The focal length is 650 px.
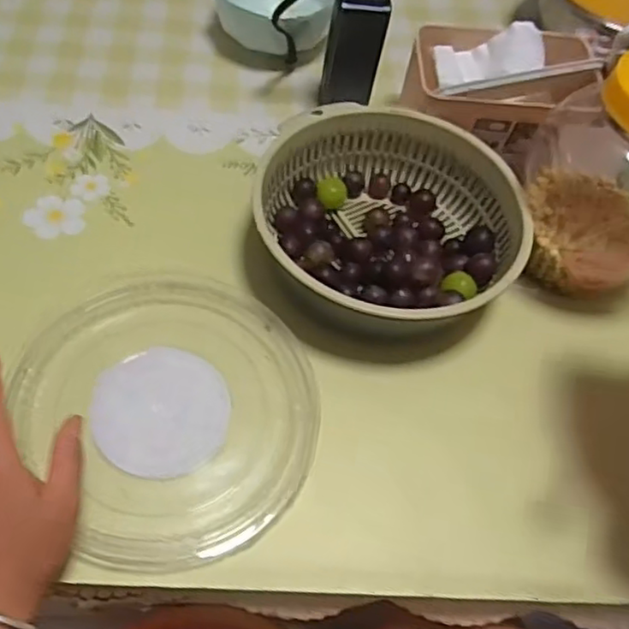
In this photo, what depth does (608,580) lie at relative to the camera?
0.477 metres

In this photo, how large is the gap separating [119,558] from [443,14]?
0.742 metres

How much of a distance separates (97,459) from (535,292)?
40.6 centimetres

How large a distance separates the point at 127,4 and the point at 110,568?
25.88 inches

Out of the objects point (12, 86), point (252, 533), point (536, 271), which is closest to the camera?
point (252, 533)

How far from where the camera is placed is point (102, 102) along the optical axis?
685 mm

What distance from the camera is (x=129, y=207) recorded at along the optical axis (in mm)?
609

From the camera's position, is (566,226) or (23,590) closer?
(23,590)

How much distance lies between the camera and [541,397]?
1.729 ft

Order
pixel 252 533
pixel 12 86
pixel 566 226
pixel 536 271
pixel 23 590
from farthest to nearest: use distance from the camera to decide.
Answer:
pixel 12 86, pixel 536 271, pixel 566 226, pixel 252 533, pixel 23 590

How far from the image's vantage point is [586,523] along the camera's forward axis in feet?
1.586

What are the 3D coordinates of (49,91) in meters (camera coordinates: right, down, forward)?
(-0.291, -0.243, 0.685)

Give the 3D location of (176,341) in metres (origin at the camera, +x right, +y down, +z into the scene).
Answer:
(-0.118, 0.023, 0.535)

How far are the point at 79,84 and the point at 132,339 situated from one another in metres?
0.337

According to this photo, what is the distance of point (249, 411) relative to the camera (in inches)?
20.05

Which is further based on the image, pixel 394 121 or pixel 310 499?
pixel 394 121

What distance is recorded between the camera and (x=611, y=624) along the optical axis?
510 millimetres

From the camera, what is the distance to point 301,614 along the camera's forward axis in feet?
1.561

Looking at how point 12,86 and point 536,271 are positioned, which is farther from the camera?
point 12,86

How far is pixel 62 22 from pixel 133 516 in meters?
0.593

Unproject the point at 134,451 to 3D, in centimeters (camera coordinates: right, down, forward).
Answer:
(-13.7, 10.3, 47.4)

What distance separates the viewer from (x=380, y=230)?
0.602 meters

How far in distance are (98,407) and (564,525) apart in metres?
0.350
